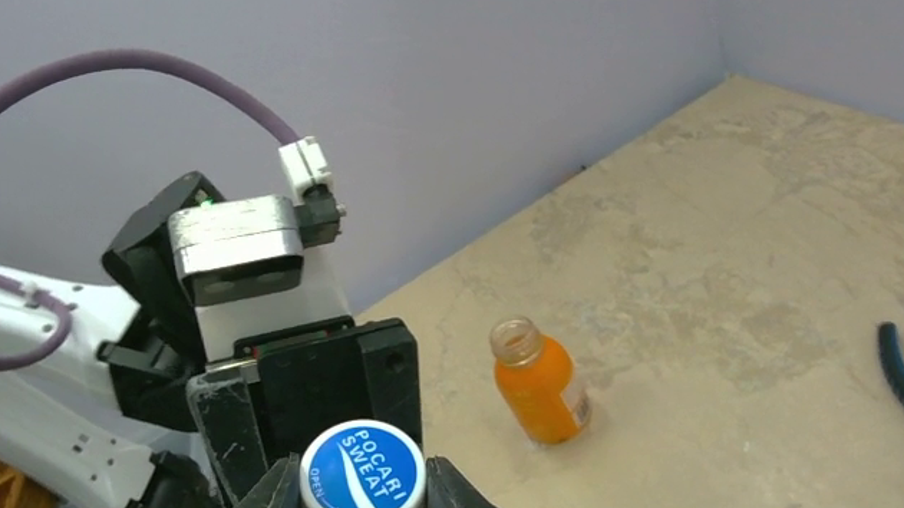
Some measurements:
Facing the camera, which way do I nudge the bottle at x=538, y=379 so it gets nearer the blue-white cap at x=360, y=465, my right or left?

right

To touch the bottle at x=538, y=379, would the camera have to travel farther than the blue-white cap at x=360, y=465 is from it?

yes

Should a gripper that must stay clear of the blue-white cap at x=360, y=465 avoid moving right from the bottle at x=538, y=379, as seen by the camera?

no

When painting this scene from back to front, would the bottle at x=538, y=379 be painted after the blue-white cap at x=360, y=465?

no

